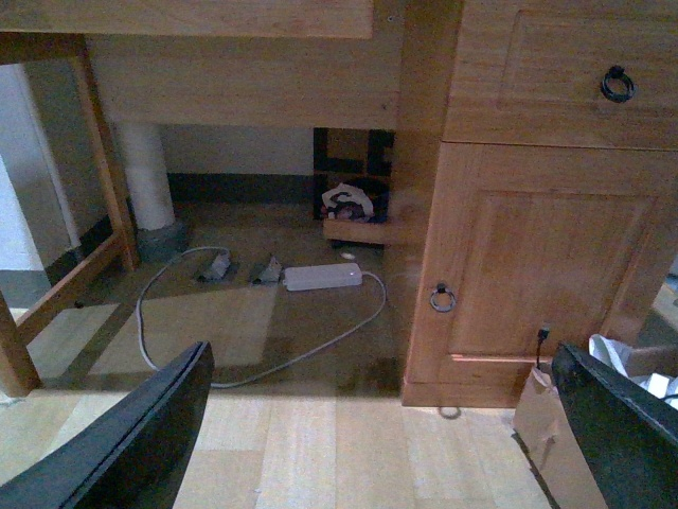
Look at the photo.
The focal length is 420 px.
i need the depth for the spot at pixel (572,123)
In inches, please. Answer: 21.6
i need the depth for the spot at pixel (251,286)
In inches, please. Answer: 46.3
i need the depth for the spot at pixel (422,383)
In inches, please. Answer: 30.3
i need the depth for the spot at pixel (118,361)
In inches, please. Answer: 36.5
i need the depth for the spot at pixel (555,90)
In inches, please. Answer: 20.7
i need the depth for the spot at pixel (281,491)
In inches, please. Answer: 26.3
